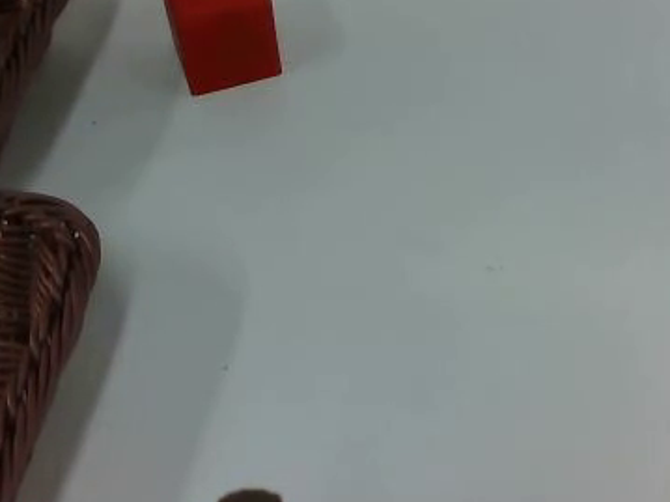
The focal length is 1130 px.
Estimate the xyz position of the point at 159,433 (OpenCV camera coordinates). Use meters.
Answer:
(-0.070, 0.073, 0.453)

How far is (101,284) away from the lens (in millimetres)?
506

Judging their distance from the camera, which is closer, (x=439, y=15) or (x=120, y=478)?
(x=120, y=478)

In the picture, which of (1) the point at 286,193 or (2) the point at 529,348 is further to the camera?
(1) the point at 286,193

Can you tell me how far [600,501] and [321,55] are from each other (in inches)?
11.15

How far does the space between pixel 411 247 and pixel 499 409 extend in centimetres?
9.2

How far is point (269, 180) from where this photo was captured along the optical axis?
0.540 metres

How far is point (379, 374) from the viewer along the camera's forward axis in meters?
0.463

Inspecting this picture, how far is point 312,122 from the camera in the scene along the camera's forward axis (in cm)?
56.3

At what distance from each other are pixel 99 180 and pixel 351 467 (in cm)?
20.2

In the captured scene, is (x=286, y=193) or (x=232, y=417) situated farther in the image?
(x=286, y=193)

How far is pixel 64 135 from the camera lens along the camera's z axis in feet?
1.877

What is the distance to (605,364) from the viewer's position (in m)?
0.457

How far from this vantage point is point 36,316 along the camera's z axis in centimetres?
42.9

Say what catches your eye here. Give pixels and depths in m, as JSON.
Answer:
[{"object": "red cube", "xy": [219, 19], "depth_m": 0.553}]

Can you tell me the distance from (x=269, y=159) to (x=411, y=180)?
0.230 ft

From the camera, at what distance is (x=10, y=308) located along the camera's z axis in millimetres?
474

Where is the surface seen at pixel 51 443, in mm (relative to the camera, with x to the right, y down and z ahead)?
(-113, 77, 454)
